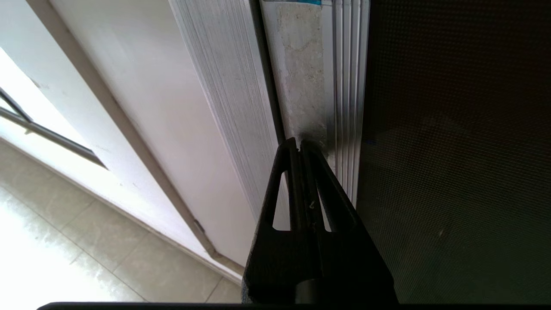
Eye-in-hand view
sensor-to-point x=32, y=206 distance (m) = 2.07
point x=63, y=262 camera depth (m) = 1.68
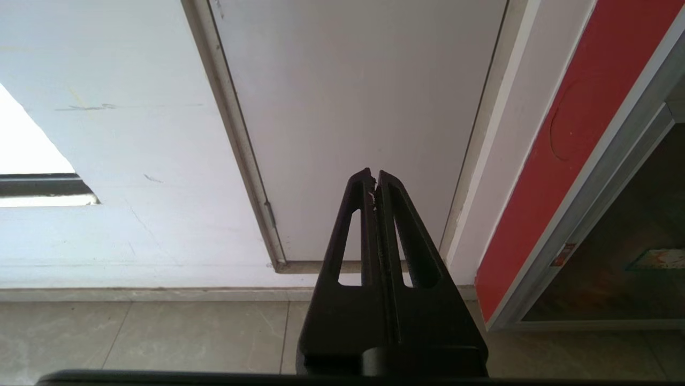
sensor-to-floor located at x=161, y=338 distance (m) = 1.21
point x=370, y=135 camera depth (m) = 0.79
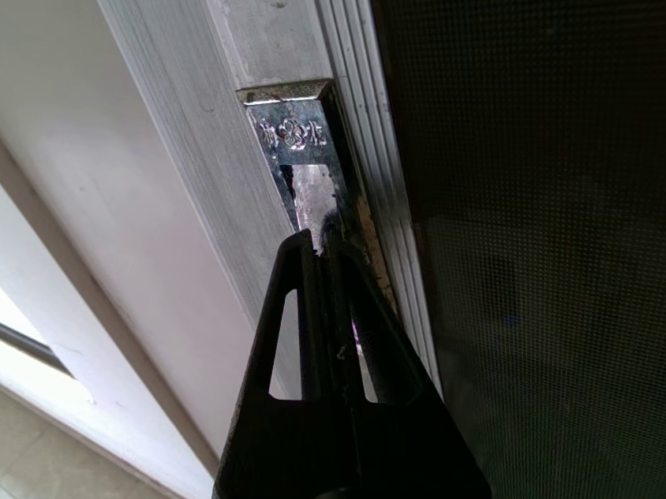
sensor-to-point x=114, y=396 distance (m) = 1.17
point x=99, y=396 camera depth (m) = 1.27
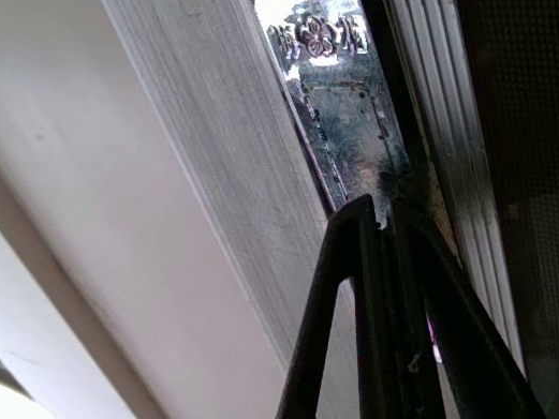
sensor-to-point x=173, y=333 distance (m) = 0.80
point x=82, y=394 camera depth (m) = 1.10
